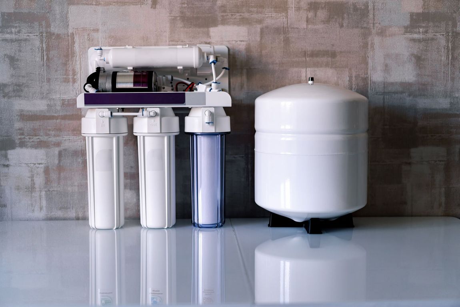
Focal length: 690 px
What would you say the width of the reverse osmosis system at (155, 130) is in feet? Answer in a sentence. My estimate is 1.2ft.
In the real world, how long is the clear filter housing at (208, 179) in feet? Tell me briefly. Somewhere around 0.8ft.
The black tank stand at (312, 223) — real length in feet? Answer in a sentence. It's about 0.7ft long.
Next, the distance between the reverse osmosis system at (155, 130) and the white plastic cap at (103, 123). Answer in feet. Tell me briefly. Roughly 0.4ft.
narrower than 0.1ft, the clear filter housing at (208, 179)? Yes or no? No.
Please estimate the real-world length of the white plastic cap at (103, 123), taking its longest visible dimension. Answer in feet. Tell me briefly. around 0.4ft
